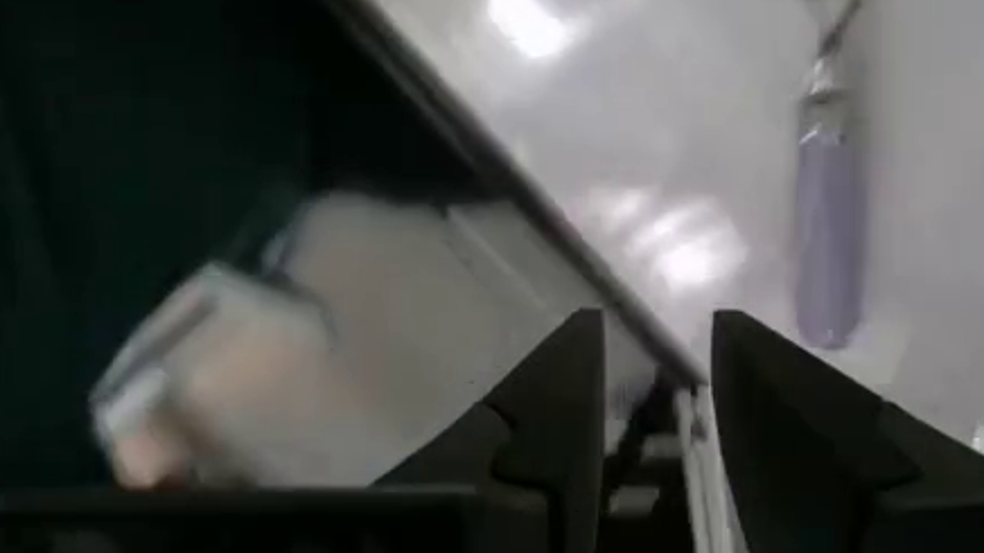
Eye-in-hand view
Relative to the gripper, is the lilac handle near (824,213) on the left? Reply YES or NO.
NO

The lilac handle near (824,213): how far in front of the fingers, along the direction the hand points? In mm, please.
88 mm

